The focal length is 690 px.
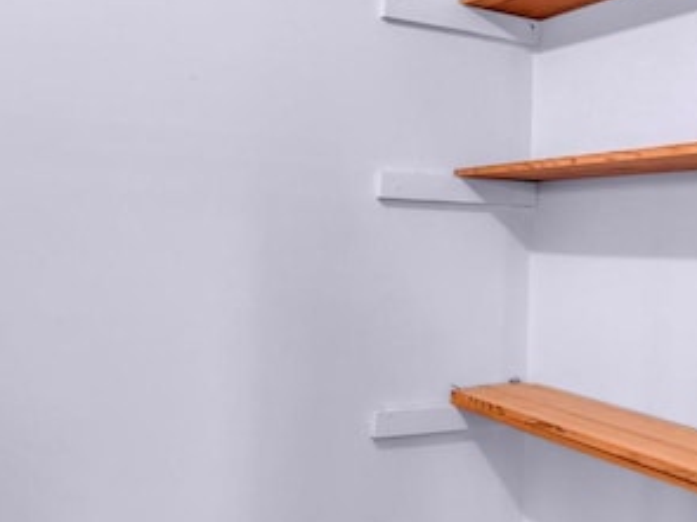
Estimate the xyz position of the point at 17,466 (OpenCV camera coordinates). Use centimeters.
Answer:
(-68, 42, 137)

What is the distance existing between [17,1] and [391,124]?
92 cm

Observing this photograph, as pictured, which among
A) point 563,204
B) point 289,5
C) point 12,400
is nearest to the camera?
point 12,400

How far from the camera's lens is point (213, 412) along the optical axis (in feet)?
5.18

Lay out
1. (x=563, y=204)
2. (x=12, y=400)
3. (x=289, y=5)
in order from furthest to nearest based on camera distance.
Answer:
(x=563, y=204)
(x=289, y=5)
(x=12, y=400)

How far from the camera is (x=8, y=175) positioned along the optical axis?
1339 millimetres

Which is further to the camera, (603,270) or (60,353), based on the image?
(603,270)

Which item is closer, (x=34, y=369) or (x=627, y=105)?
(x=34, y=369)

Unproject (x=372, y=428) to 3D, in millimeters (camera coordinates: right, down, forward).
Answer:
(52, 419, 1785)

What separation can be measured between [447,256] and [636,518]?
0.77 metres

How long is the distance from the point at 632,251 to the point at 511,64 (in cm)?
62

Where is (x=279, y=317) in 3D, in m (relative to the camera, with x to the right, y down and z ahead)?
(-0.17, 0.13, 1.65)

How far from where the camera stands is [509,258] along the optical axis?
6.58 feet

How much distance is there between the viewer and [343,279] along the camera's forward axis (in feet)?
5.69

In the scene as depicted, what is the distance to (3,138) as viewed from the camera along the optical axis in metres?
1.33

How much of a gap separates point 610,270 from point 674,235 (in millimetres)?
191

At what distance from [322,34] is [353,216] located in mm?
452

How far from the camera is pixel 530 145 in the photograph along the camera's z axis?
2.05 m

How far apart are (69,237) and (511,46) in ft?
4.32

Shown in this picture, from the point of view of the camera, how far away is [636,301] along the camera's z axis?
1.76 m

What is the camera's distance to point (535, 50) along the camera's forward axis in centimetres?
204

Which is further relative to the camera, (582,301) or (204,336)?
(582,301)

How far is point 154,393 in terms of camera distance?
151 cm
